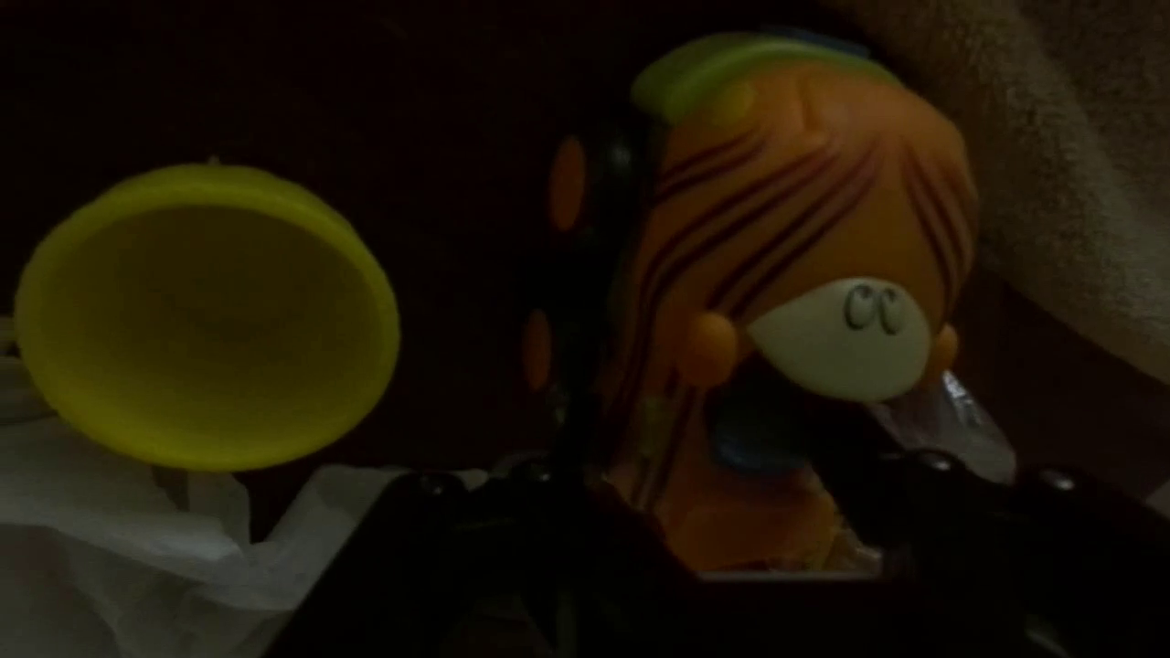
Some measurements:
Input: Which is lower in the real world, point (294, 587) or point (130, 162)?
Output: Point (130, 162).
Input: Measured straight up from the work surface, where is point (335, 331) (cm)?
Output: Approximately 2.2 cm.
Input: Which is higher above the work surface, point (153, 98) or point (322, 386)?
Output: Point (322, 386).
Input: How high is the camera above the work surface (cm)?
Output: Approximately 14.7 cm.
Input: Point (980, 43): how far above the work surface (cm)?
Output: Approximately 1.7 cm.
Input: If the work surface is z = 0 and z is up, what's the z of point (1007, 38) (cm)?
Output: Approximately 1.7 cm.
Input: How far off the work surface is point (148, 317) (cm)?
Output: Approximately 1.7 cm.
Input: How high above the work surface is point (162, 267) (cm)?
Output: Approximately 1.6 cm.
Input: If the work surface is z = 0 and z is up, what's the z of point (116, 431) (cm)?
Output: Approximately 3.2 cm.
